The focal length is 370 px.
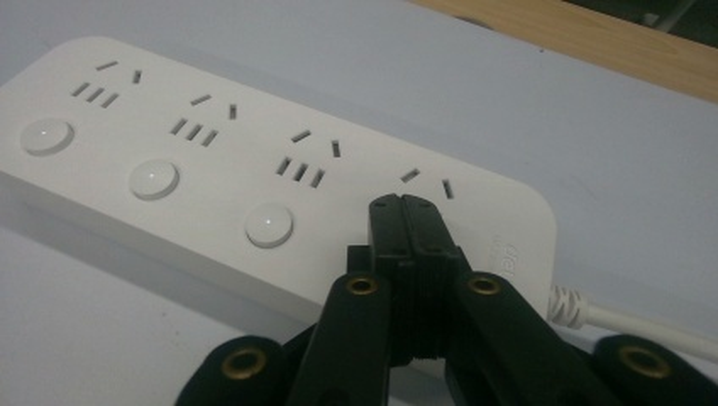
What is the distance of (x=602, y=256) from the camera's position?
15.5 cm

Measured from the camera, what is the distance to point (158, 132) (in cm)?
12.9

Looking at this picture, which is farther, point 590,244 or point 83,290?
point 590,244

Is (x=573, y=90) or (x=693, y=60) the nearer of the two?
(x=573, y=90)

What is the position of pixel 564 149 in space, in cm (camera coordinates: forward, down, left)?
(18.3, -2.7, -10.3)

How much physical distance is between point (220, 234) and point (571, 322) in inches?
4.54

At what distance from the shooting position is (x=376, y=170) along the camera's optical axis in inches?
5.04

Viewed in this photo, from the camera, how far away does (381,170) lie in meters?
0.128

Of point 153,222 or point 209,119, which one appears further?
point 209,119

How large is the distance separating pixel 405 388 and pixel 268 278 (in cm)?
5.3

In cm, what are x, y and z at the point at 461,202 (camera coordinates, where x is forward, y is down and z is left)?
(12.4, 0.0, -3.5)

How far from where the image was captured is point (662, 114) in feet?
0.662

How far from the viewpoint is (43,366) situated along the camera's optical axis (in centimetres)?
11.7

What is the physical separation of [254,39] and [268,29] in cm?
1.2

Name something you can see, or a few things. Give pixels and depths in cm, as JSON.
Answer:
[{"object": "strip", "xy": [212, 153], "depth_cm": 12.6}]

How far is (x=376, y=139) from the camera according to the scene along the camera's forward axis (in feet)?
0.442

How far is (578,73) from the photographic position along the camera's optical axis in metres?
0.213

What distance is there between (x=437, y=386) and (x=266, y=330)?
60mm
